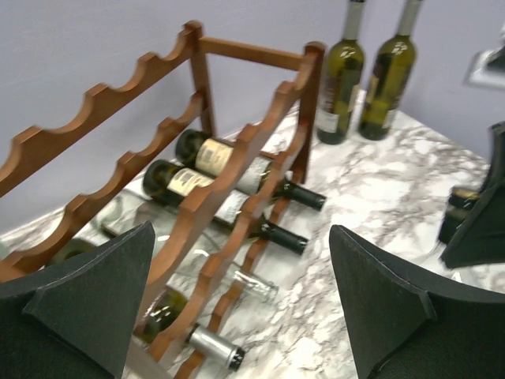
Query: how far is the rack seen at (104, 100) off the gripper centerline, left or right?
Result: Left: 177 mm.
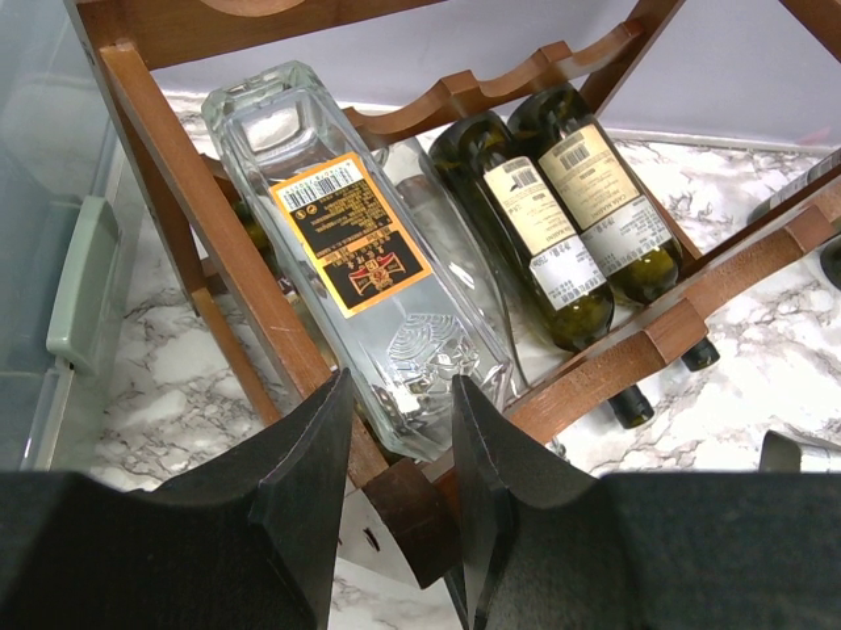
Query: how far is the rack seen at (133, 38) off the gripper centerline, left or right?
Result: Left: 97 mm.
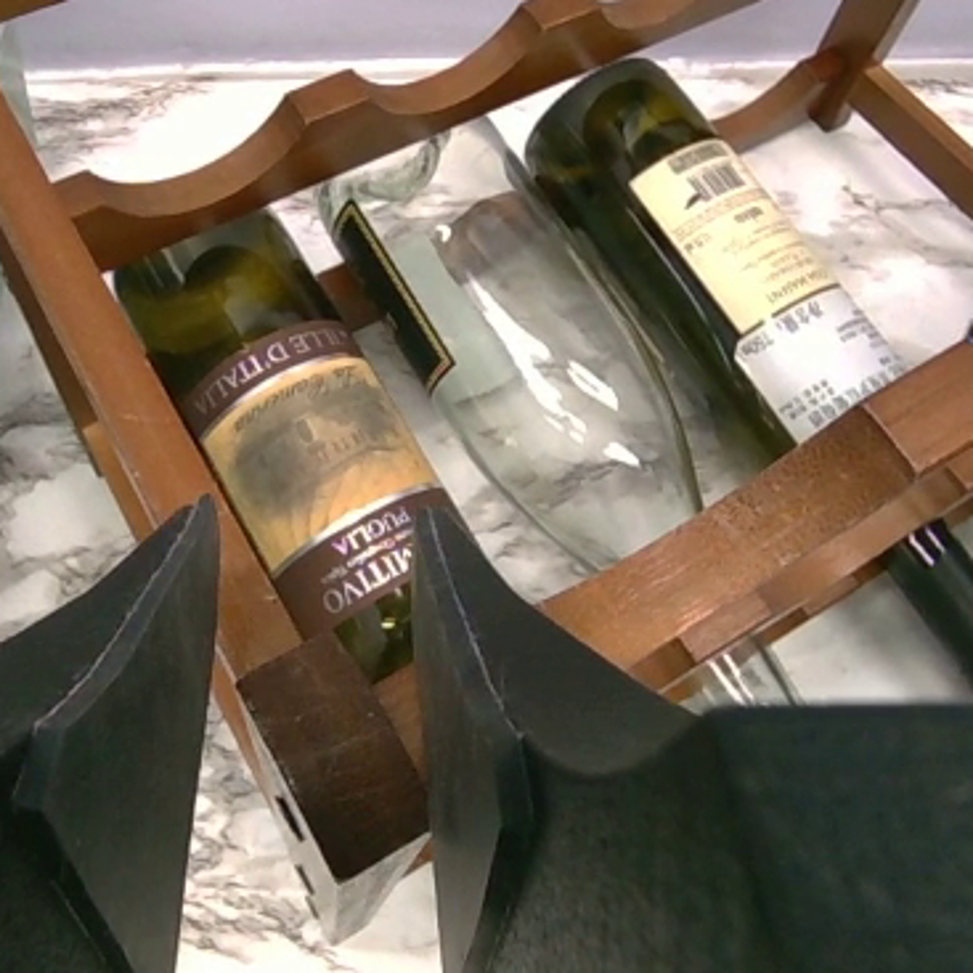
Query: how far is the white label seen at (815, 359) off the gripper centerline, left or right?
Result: Right: 177 mm.
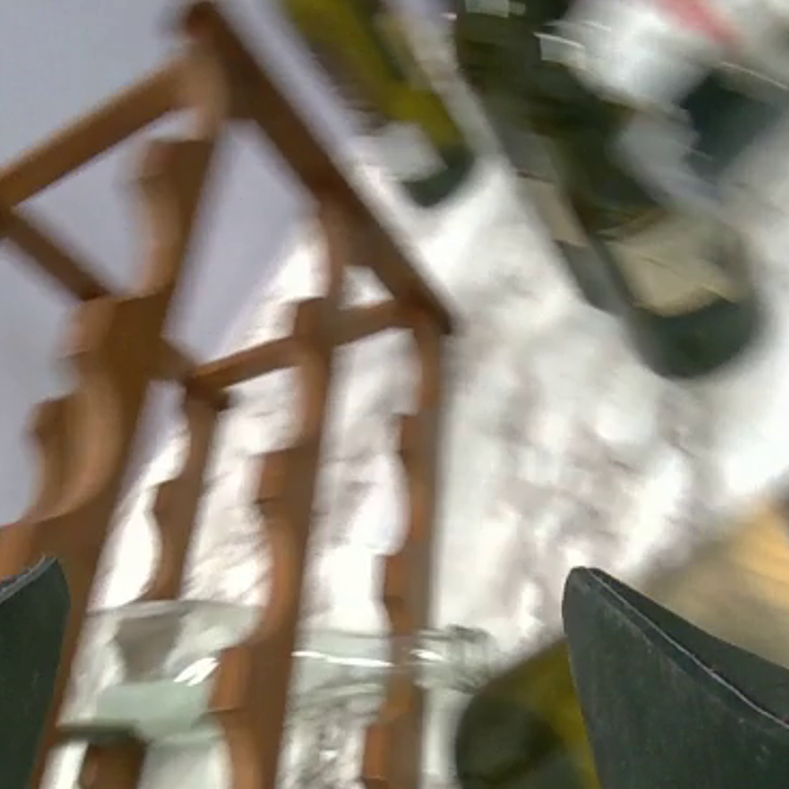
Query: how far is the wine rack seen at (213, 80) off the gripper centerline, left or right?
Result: Left: 59 mm.
